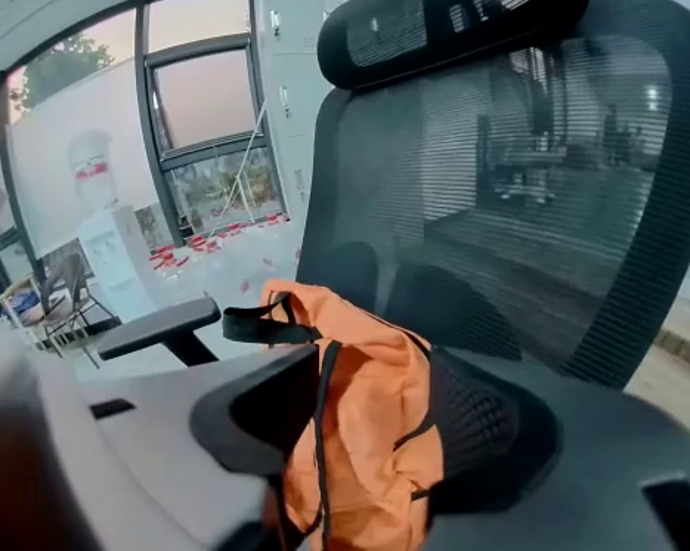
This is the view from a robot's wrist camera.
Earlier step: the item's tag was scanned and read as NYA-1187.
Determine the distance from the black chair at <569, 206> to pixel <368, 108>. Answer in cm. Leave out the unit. 29.5
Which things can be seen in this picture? In view are an orange fabric item with black straps, a mesh office chair, gripper jaws, a water dispenser, windows, pale cabinets and more seating in the background.
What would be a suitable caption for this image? A gripper reaches toward an orange fabric bag in front of a mesh office chair.
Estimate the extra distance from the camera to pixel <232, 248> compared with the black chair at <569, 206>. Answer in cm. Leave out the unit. 116.5
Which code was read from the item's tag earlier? NYA-1187
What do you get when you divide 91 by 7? Dividing 91 by 7 gives 13.
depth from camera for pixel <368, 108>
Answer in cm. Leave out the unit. 27.9
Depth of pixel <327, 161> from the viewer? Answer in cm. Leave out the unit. 37.4
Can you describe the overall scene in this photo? A wide-angle view of an indoor room shows a soft orange item with black trim between the dark gripper jaws, in front of a mesh-backed office chair. Behind it are tall windows, a white water dispenser and pale cabinets. Trees and a pale sky can be seen outside.
